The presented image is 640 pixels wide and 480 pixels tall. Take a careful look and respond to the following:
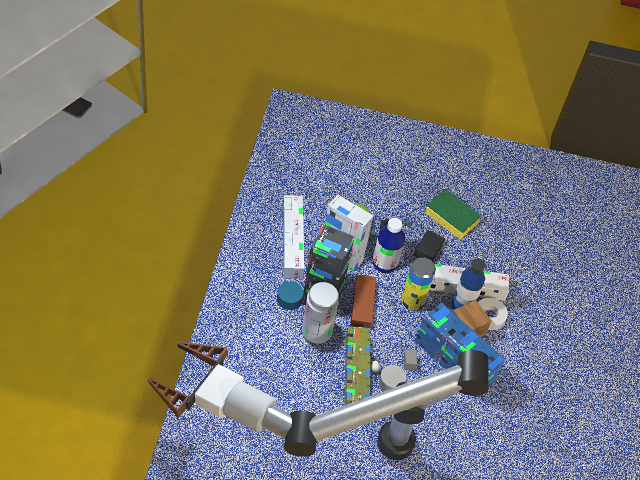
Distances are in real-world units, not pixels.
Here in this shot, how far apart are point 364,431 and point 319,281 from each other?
12.60 inches

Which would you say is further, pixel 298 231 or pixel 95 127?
pixel 95 127

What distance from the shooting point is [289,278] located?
2372mm

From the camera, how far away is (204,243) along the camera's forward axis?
321.5 cm

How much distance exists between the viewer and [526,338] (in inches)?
92.22

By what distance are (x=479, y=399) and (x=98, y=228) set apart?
142.9 cm

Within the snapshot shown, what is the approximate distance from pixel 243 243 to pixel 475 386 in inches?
28.82

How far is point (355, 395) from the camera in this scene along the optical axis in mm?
2176

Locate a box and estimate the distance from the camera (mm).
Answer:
(357, 364), 2218 mm

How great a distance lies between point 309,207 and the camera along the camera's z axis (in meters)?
2.495

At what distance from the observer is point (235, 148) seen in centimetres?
344.4

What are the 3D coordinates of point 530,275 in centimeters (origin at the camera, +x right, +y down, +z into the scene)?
(47.5, 8.0, 244.3)

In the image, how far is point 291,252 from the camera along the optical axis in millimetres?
2363

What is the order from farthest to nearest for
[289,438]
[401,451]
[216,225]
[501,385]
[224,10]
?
[224,10]
[216,225]
[501,385]
[401,451]
[289,438]

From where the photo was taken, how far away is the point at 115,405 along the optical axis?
9.438ft

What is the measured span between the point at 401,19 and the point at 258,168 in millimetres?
1531

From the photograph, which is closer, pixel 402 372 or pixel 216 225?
pixel 402 372

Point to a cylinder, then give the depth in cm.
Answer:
[391,377], 221.3 cm

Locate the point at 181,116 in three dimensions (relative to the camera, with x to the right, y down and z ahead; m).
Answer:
(-0.448, -0.399, 3.501)
